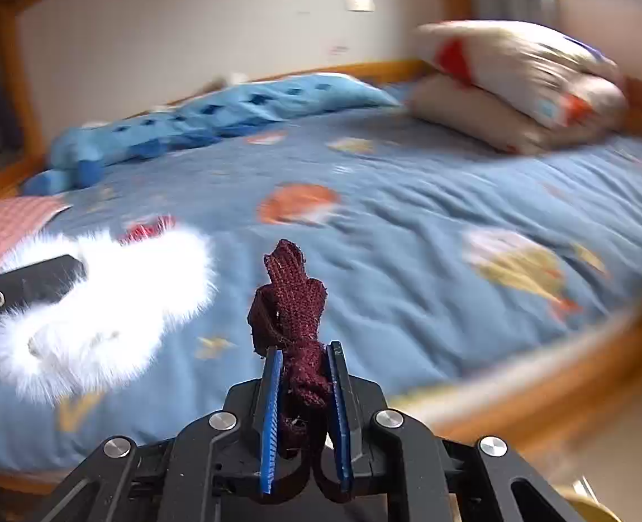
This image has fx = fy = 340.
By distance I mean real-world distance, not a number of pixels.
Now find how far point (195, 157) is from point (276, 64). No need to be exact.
Just about 588 millimetres.
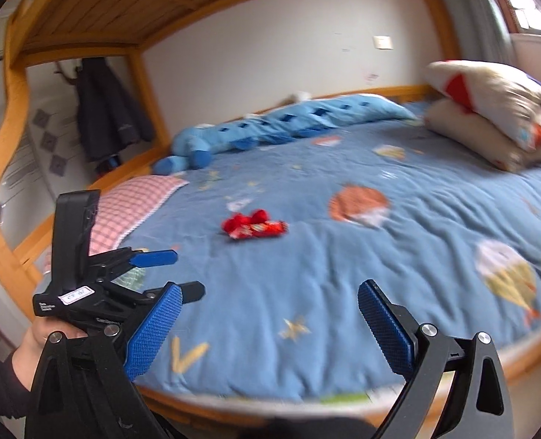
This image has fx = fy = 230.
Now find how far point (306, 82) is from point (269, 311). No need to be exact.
Just about 1285 millimetres.
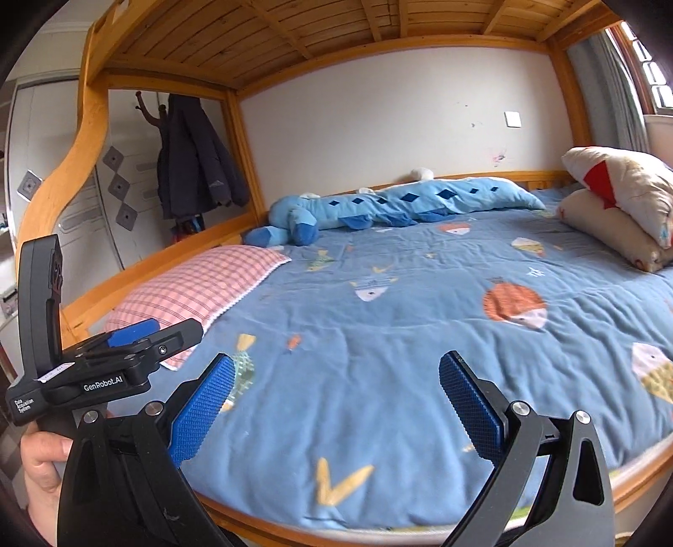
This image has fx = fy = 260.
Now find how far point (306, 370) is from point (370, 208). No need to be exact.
Just about 953 millimetres.
